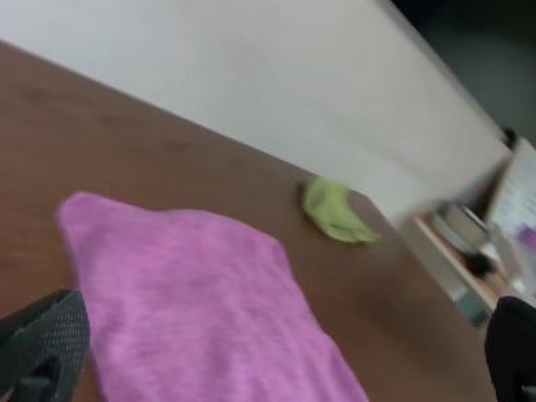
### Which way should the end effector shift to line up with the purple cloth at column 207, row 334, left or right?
left

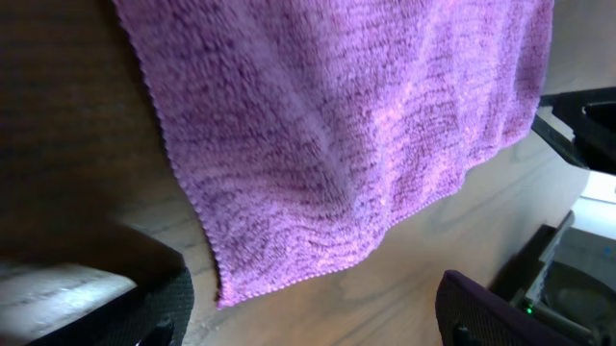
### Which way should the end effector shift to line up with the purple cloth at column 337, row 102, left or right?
right

